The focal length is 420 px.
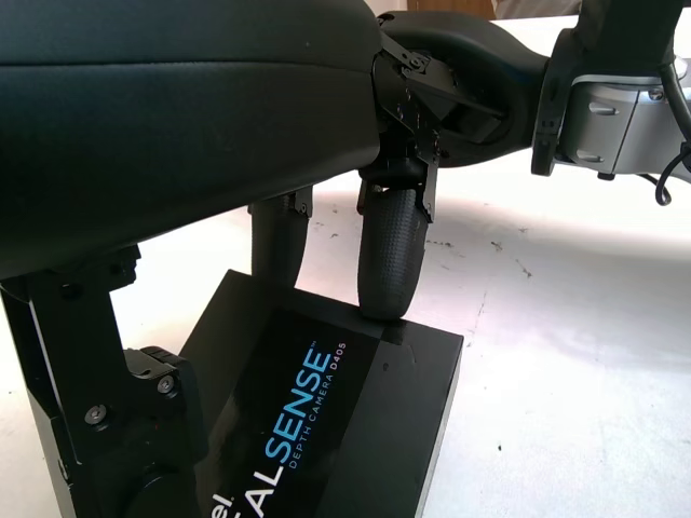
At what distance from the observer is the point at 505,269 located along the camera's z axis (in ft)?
0.741

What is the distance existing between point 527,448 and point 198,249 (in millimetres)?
204

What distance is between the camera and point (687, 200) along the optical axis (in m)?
0.240

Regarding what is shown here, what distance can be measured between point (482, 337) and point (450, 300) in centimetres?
2.5

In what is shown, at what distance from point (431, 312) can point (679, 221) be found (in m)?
0.151

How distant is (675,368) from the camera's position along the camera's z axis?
179mm

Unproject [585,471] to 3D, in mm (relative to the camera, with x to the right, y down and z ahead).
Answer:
(91, 81, 157)

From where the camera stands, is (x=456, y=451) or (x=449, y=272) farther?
(x=449, y=272)

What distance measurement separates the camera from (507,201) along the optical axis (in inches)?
10.30

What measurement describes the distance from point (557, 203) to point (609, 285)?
0.211ft

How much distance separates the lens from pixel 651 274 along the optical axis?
8.33 inches

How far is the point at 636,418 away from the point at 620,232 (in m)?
0.108

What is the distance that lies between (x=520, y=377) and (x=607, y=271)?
0.081 m

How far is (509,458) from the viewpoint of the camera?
162 mm

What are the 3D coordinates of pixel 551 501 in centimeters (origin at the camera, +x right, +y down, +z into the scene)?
(7.5, 9.0, 15.2)

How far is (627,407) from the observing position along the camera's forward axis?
0.559 ft

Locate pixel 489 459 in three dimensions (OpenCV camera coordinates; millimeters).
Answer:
(56, 79, 163)

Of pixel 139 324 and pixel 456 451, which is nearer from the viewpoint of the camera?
pixel 456 451

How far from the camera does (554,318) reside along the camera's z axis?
202 mm

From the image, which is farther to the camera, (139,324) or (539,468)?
(139,324)

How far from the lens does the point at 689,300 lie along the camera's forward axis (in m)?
0.199
